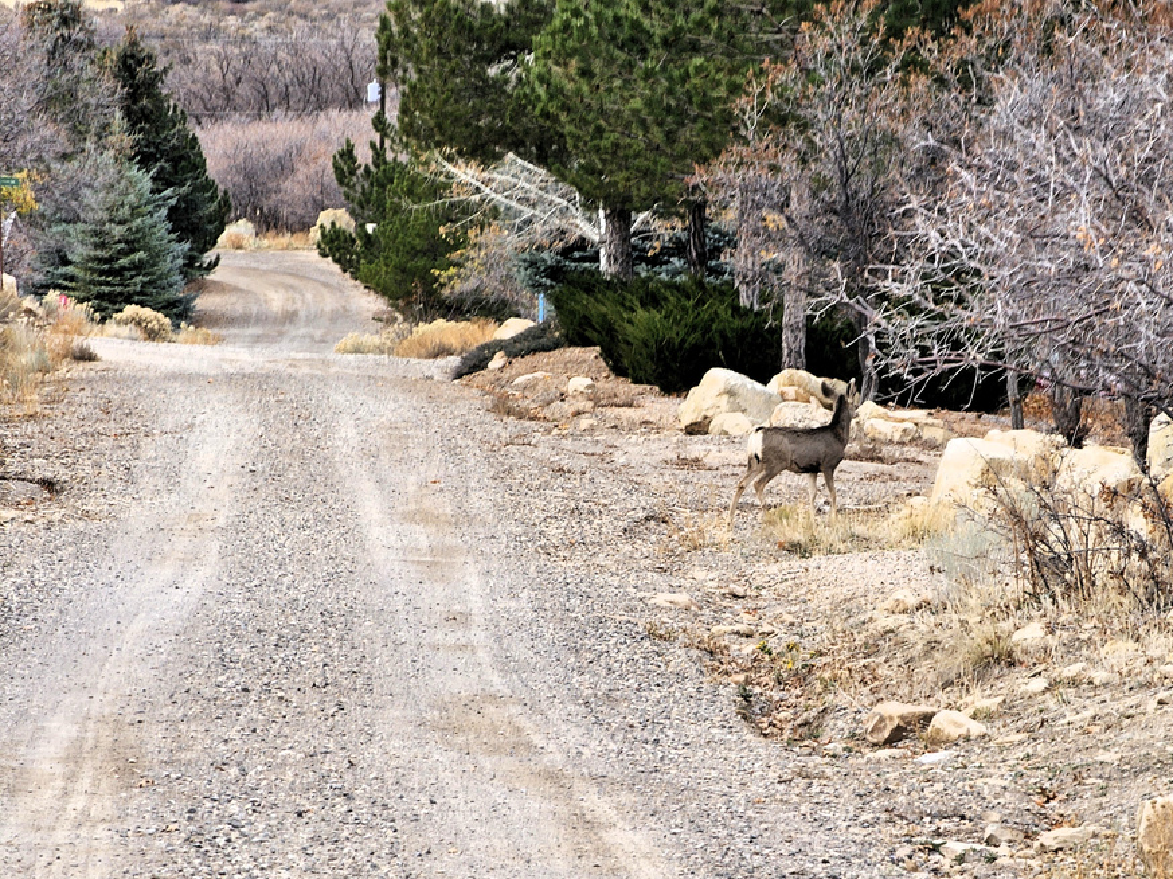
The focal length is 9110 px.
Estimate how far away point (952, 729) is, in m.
36.73
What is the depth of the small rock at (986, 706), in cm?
3800.0
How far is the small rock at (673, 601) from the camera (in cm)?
5600.0
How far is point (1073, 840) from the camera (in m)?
35.45
